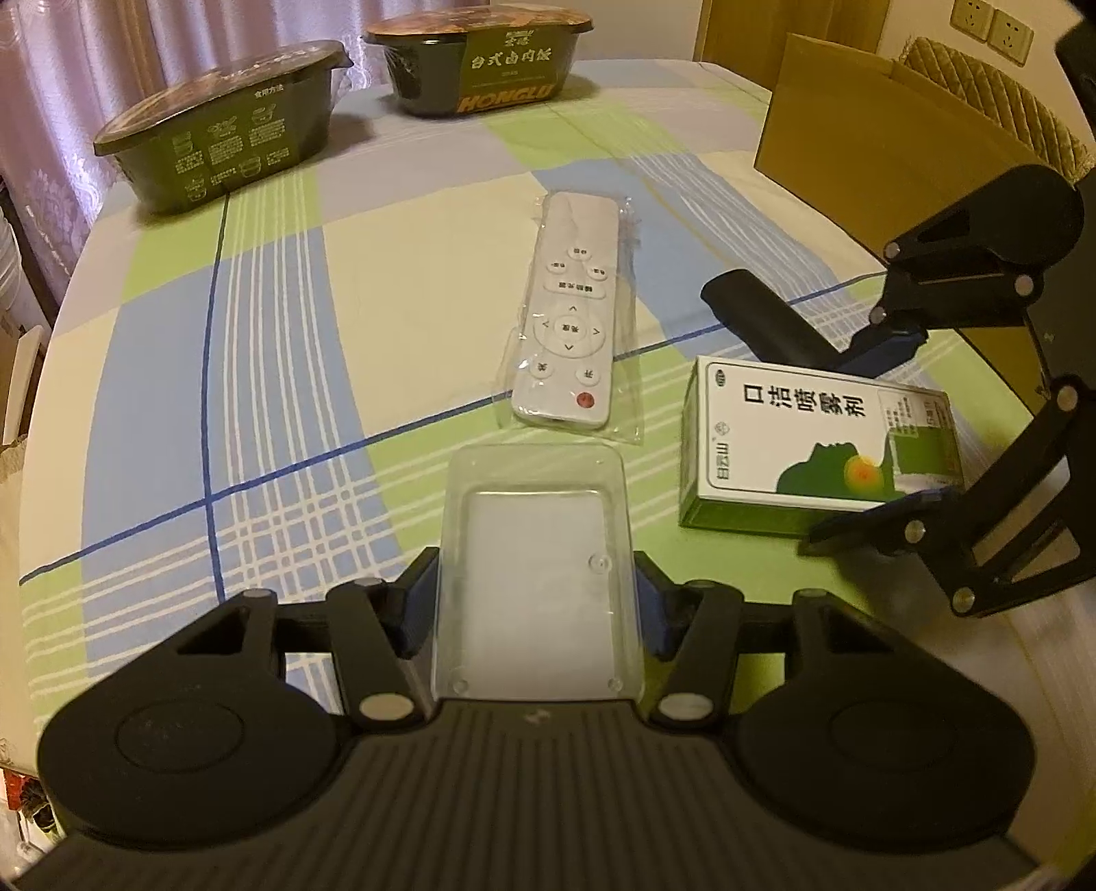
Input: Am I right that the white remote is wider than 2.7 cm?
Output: Yes.
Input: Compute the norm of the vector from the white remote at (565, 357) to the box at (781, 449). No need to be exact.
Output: About 10 cm.
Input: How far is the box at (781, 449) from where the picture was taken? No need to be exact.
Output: About 16 cm.
